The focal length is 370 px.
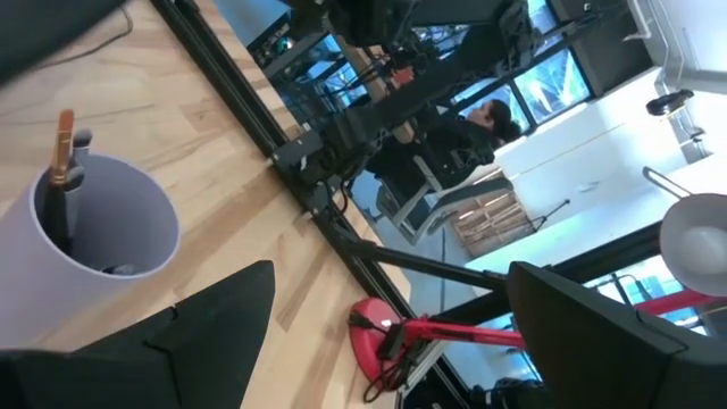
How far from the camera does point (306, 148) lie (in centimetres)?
63.2

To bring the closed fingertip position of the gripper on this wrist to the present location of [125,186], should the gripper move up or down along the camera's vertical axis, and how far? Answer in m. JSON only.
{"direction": "up", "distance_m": 0.032}

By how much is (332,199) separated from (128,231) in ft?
1.404

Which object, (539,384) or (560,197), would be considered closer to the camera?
(539,384)

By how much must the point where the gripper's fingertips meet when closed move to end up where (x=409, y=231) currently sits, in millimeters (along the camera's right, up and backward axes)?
(259, -122, -2165)

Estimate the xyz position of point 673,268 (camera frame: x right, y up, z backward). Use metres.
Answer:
(0.395, -0.078, -0.468)

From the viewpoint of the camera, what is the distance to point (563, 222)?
4.384 meters

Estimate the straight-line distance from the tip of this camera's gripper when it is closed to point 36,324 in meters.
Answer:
0.225

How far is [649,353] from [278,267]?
47.3 centimetres

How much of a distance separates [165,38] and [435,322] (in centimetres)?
59.7

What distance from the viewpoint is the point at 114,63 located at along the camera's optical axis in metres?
0.427

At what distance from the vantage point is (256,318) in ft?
0.295

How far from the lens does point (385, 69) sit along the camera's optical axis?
5.999ft

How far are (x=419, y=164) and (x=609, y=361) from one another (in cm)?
199.3

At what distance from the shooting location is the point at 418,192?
2.173 meters

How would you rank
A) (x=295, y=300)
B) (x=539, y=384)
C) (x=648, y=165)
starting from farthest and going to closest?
(x=648, y=165), (x=539, y=384), (x=295, y=300)

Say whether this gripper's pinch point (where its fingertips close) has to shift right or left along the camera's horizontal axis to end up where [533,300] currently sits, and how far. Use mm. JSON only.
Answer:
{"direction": "right", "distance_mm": 33}

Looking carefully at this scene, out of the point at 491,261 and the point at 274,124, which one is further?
the point at 491,261

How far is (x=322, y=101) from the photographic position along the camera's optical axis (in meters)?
2.711

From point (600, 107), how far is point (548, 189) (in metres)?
1.071

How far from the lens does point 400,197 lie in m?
2.232

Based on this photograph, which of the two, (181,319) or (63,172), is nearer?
(181,319)

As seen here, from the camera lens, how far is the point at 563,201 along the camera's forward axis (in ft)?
14.240

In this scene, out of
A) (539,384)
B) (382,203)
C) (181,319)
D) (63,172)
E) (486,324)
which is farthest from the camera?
(382,203)

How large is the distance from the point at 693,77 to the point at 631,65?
639mm

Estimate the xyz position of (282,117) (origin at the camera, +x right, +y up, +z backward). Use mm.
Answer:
(-163, 176, -716)

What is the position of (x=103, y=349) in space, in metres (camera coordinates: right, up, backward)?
(-0.040, -0.022, -0.056)
